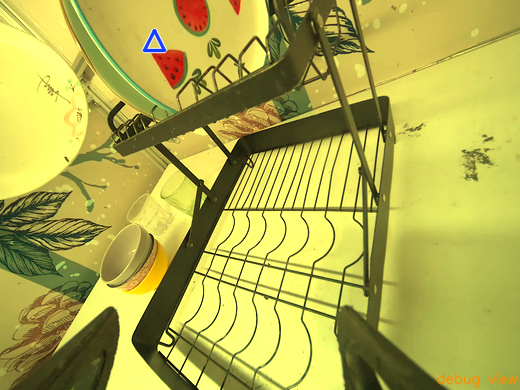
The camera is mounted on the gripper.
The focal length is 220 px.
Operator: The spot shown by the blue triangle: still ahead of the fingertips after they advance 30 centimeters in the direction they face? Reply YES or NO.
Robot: NO
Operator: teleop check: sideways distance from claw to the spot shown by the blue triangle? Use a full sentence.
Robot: To be in line with the spot shown by the blue triangle, the fingertips should slide 6.0 centimeters to the left.
